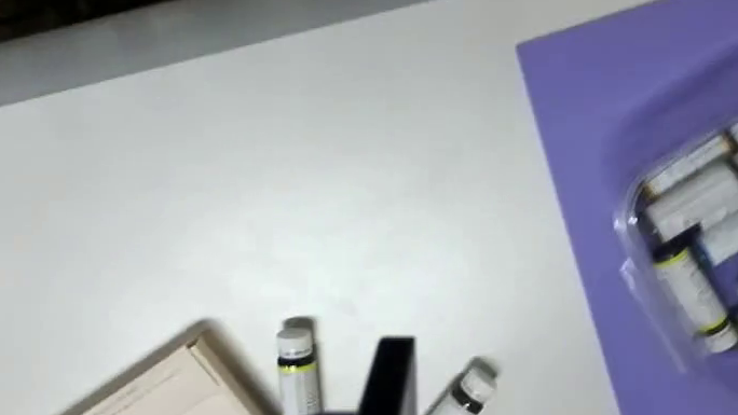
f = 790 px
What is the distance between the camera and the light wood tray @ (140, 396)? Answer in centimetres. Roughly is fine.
51 cm
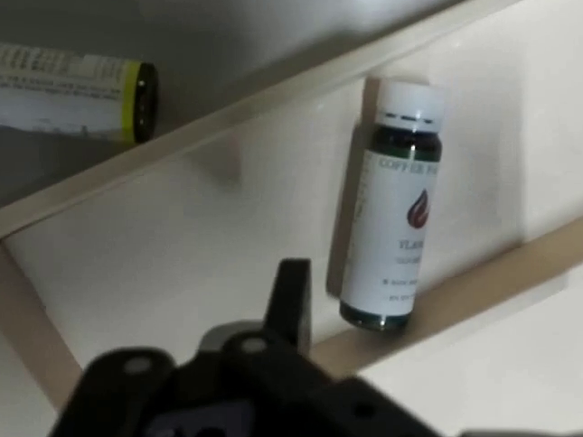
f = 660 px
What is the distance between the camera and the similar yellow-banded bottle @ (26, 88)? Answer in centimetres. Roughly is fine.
19 cm
